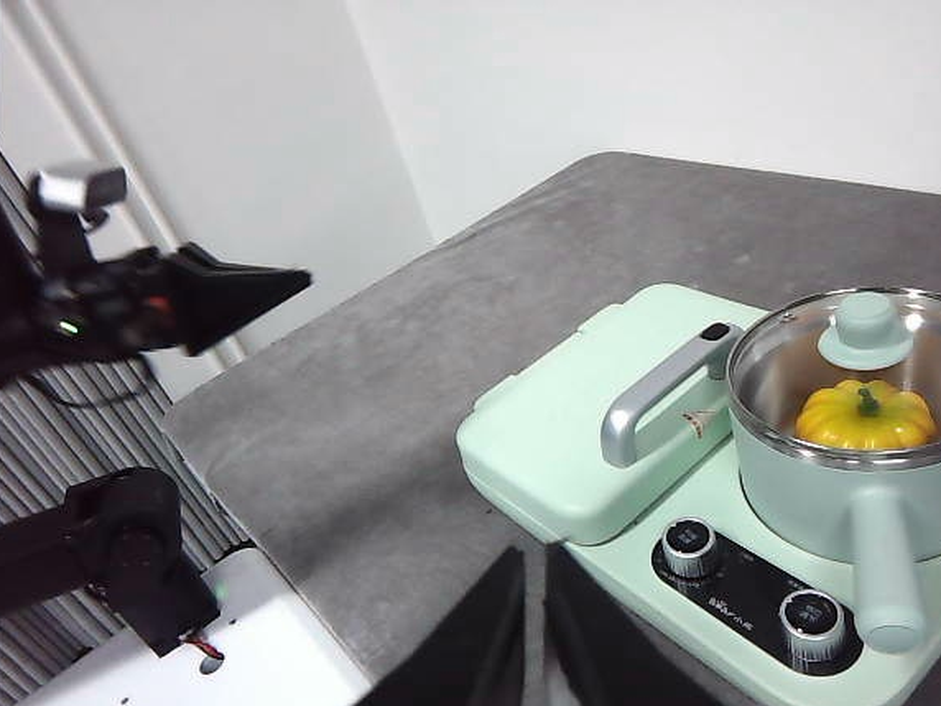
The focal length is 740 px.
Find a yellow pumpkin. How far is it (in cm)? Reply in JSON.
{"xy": [852, 415], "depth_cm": 46.1}
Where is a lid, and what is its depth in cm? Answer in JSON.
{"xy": [918, 341], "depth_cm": 45.8}
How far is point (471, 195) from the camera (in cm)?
161.3
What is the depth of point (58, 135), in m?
1.30
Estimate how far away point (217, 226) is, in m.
1.52
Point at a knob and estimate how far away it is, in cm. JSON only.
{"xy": [688, 542], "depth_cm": 46.0}
